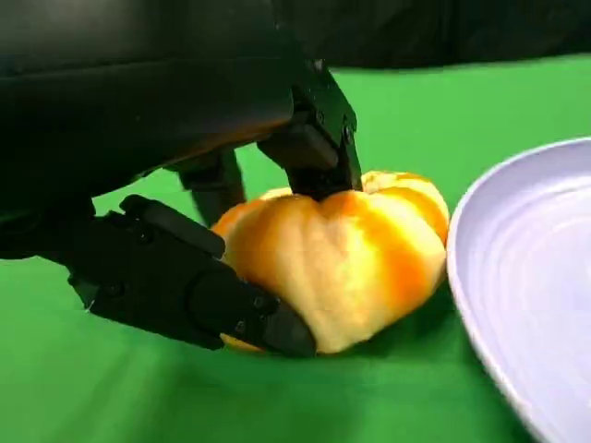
**need distance the surface at (379, 404) to the surface at (511, 112)
(in centimeters) Format: JSON**
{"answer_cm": 24.8}

**Depth to the surface at (311, 304), please. (in centimeters) Format: JSON**
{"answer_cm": 11.5}

**Camera-to-surface at (569, 292) range? (in centimeters) Format: JSON**
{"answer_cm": 13.7}

**What's the depth to the surface at (379, 404)? (in centimeters) Format: JSON**
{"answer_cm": 11.9}

**Who's farther from the camera here, the surface at (471, 247) or the surface at (511, 112)? Format: JSON**
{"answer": "surface at (511, 112)"}

**How far does the surface at (532, 318) lie from the point of view of this shot? (in centimeters) Format: JSON**
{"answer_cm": 13.1}

**What is the distance between the camera and the surface at (355, 237)? (in centimeters) Format: JSON**
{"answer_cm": 12.0}

